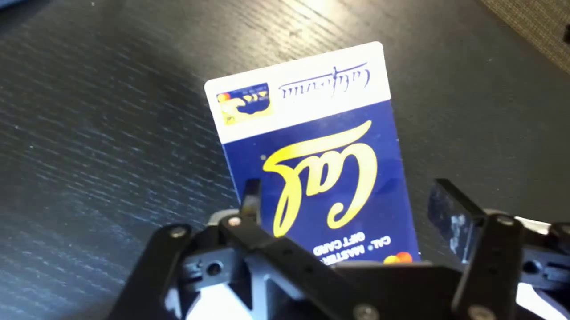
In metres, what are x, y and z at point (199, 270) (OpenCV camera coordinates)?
(-0.030, 0.038, 0.112)

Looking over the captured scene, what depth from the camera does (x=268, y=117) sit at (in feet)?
0.54

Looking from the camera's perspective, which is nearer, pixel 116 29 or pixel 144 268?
pixel 144 268

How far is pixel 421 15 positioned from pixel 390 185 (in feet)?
0.30

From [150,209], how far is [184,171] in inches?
0.99

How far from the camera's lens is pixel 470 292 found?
0.07 m

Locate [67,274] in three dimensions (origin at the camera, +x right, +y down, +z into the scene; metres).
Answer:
(-0.107, 0.055, 0.160)

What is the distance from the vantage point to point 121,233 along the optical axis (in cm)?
16.2

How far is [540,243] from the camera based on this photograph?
11.4 centimetres

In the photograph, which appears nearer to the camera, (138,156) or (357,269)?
(357,269)

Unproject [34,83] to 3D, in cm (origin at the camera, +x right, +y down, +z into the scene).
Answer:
(-11.0, -3.4, 14.2)

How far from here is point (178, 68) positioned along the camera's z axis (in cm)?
15.3

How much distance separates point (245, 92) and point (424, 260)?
151mm

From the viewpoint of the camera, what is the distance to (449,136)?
192 millimetres

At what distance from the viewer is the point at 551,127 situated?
0.21 metres

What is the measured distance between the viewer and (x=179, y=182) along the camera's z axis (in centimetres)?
16.3

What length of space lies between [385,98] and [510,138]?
0.09 m

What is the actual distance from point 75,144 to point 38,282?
0.231ft

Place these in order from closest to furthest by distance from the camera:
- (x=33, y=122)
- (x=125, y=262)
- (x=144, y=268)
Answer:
(x=144, y=268)
(x=33, y=122)
(x=125, y=262)

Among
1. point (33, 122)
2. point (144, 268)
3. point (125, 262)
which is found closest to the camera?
point (144, 268)

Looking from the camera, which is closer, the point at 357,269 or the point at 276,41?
the point at 357,269

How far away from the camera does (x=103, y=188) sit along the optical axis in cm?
15.6

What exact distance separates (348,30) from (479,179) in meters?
0.12
